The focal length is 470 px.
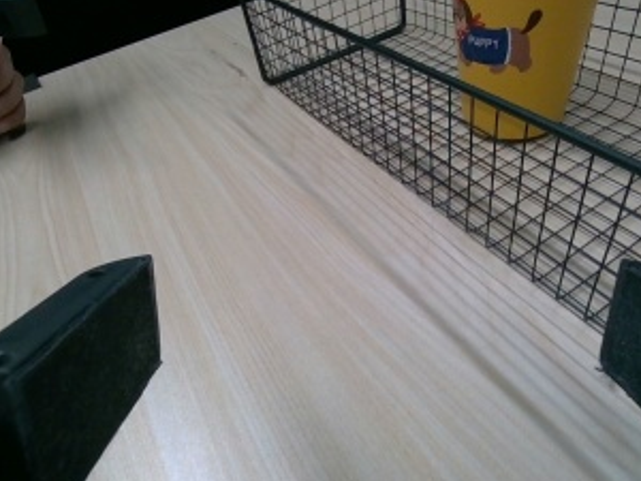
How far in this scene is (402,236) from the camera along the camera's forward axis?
0.768 feet

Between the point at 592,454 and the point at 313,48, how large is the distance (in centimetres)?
39.0

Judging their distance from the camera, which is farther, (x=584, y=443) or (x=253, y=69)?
(x=253, y=69)

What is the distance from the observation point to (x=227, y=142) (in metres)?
0.333

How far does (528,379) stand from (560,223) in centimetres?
8.7

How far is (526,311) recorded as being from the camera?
190mm

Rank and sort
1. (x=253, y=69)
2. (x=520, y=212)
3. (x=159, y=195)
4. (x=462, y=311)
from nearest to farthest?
(x=462, y=311) < (x=520, y=212) < (x=159, y=195) < (x=253, y=69)

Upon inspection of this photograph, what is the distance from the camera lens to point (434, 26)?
41.3cm

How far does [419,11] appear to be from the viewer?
45.0 centimetres

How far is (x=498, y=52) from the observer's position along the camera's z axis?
0.757 ft

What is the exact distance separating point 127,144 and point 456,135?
0.799 ft

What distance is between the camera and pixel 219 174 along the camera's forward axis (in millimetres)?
305

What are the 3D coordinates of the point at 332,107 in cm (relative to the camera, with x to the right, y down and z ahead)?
(0.9, -9.8, 34.1)

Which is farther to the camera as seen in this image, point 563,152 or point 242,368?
point 563,152

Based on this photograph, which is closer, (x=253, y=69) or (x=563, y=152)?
(x=563, y=152)

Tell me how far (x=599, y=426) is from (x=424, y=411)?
0.190 ft

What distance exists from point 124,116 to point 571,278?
1.178 feet

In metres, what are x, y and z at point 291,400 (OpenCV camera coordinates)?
(-0.011, 0.062, 0.181)

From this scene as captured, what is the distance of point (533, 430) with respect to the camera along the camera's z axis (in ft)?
0.511

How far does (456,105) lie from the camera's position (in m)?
0.311

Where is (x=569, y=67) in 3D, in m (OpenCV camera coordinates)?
(0.130, -0.090, 0.237)

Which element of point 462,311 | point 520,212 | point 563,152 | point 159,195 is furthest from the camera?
point 159,195

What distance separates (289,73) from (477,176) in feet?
0.673
